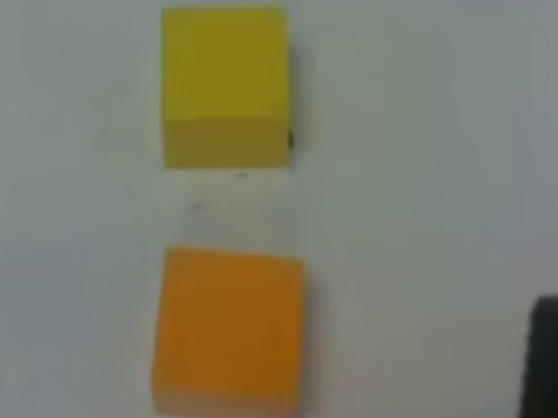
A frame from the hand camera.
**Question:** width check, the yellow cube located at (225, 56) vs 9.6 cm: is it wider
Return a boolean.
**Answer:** false

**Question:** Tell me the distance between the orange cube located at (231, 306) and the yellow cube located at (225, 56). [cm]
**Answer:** I get 7.9 cm.

